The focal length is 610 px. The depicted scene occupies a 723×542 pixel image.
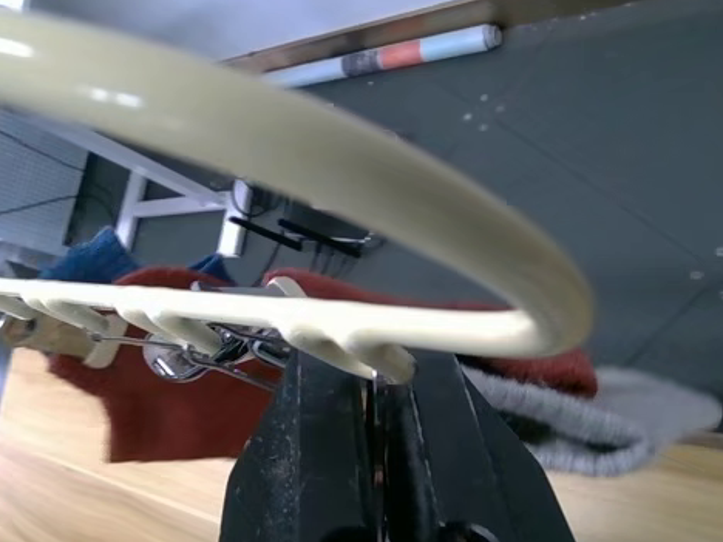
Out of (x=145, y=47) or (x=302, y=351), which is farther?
(x=302, y=351)

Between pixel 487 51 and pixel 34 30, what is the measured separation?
4.073 ft

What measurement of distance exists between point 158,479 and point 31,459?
203mm

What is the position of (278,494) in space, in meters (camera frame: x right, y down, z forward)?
(-0.008, 0.023, 0.060)

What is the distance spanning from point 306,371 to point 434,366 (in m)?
0.02

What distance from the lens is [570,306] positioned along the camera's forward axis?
6.5 cm

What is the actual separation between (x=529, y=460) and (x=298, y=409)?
0.03 meters

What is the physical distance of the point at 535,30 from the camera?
1.14m

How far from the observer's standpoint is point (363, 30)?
1.27 m

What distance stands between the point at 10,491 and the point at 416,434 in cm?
65.0

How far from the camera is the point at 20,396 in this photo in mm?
607

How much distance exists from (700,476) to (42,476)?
54.4 cm

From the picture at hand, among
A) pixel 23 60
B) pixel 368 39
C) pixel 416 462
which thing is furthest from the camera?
pixel 368 39

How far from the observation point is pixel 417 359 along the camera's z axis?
3.02 inches

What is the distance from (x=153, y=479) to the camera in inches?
17.98

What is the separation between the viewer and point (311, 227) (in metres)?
1.23

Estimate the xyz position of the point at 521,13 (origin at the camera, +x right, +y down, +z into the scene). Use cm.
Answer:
(29.1, -47.3, 112.5)

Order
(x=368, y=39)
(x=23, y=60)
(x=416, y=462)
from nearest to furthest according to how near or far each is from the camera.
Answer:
(x=23, y=60), (x=416, y=462), (x=368, y=39)

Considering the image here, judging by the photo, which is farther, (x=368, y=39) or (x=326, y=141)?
(x=368, y=39)

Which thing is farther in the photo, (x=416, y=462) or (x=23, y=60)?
(x=416, y=462)

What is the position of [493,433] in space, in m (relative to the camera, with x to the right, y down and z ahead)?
(0.015, 0.018, 0.070)

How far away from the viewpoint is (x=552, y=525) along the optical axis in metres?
0.06

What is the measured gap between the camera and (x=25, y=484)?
0.56 metres
